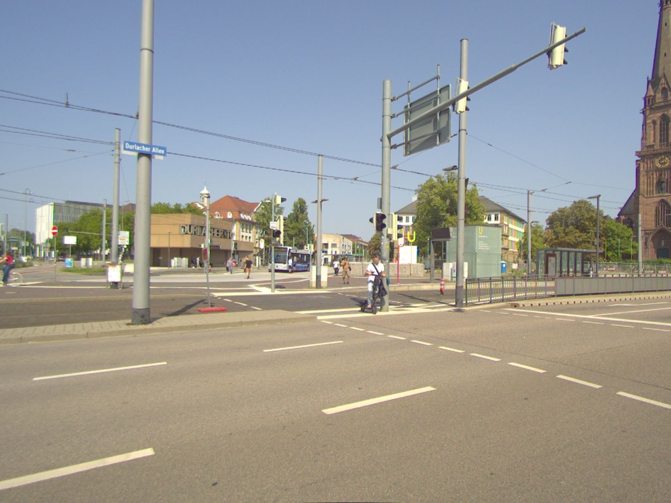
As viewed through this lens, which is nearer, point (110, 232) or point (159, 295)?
point (159, 295)

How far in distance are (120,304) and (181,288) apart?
4955 millimetres

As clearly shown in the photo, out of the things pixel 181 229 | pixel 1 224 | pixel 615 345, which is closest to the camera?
pixel 615 345

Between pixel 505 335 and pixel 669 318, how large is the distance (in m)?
5.81

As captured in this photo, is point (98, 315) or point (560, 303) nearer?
point (98, 315)

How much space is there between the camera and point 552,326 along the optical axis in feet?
29.1

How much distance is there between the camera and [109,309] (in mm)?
12476

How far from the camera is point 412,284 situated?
24371mm

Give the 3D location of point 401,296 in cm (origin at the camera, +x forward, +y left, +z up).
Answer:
(1741, -283, -185)

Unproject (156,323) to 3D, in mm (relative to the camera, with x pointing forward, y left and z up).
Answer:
(8853, 3757, -1461)

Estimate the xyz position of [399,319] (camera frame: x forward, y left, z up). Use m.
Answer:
(9.95, -1.56, -1.58)

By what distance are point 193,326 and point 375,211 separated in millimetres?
6298

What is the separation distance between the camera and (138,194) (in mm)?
9279

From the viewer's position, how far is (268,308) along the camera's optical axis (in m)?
11.7

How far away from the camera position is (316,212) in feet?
77.1

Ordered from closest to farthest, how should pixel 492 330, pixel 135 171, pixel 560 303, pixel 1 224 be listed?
pixel 492 330 → pixel 135 171 → pixel 560 303 → pixel 1 224

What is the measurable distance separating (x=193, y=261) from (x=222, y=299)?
171 feet

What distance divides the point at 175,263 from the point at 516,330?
5506cm

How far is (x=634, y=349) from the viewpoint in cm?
636

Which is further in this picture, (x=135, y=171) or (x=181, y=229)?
(x=181, y=229)

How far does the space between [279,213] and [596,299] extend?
14.6 metres

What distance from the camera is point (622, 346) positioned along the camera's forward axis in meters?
6.57

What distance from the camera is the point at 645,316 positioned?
418 inches
